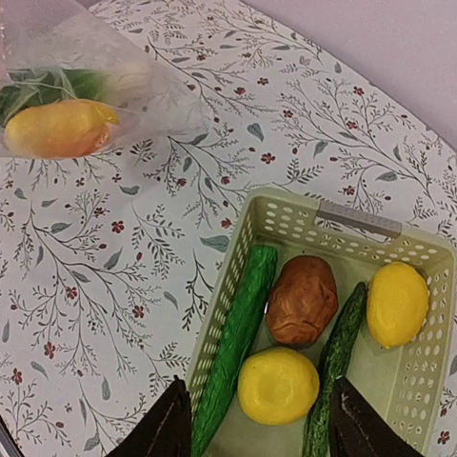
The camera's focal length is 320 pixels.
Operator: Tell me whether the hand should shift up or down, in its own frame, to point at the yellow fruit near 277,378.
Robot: For pointing at the yellow fruit near 277,378, the required vertical shift in the gripper's frame is down.
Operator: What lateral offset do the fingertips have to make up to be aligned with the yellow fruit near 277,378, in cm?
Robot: Roughly 1.8 cm right for the yellow fruit near 277,378.
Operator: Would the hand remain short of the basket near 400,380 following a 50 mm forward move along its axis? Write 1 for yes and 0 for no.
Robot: 1
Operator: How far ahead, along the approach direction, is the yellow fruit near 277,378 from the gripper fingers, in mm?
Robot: 109 mm ahead.
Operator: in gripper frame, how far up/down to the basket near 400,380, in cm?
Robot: The TCP, moving up or down in the gripper's frame to center on the basket near 400,380, needs to go 17.6 cm down.
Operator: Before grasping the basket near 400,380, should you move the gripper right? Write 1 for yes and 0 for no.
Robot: 1
